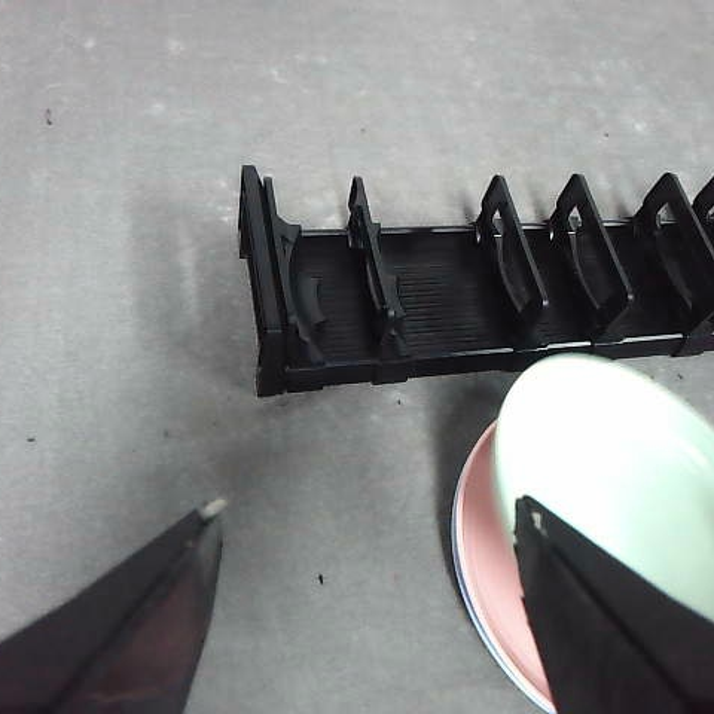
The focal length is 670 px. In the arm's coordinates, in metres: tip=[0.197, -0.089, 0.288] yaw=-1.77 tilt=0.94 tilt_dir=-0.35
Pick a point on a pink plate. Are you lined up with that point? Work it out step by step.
Pink plate: pixel (476, 513)
Where the gripper would land if it went straight down: (271, 695)
Gap right in the picture ≈ 0.112 m
Gap up in the picture ≈ 0.094 m
Picture right, in the arm's axes = (cos(yaw), sin(yaw)) = (cos(-1.77), sin(-1.77)) = (-0.198, -0.980)
Picture up, in the arm's axes = (-sin(yaw), cos(yaw)) = (0.980, -0.198)
Move = gap right · picture right + gap up · picture up = 0.112 · (-0.198, -0.980) + 0.094 · (0.980, -0.198) = (0.070, -0.128) m
Goal = tip + move = (0.197, -0.089) + (0.070, -0.128) = (0.267, -0.217) m
Length of the move = √(0.070² + (-0.128)²) = 0.146 m
Lined up (within 0.02 m)? 0.146 ≥ 0.02, so no
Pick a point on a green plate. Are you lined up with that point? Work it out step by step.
Green plate: pixel (641, 476)
Where the gripper would land if it went straight down: (271, 695)
Gap right in the picture ≈ 0.200 m
Gap up in the picture ≈ 0.110 m
Picture right, in the arm's axes = (cos(yaw), sin(yaw)) = (cos(-1.77), sin(-1.77)) = (-0.198, -0.980)
Picture up, in the arm's axes = (-sin(yaw), cos(yaw)) = (0.980, -0.198)
Move = gap right · picture right + gap up · picture up = 0.200 · (-0.198, -0.980) + 0.110 · (0.980, -0.198) = (0.068, -0.218) m
Goal = tip + move = (0.197, -0.089) + (0.068, -0.218) = (0.265, -0.307) m
Length of the move = √(0.068² + (-0.218)²) = 0.228 m
Lined up (within 0.02 m)? 0.228 ≥ 0.02, so no
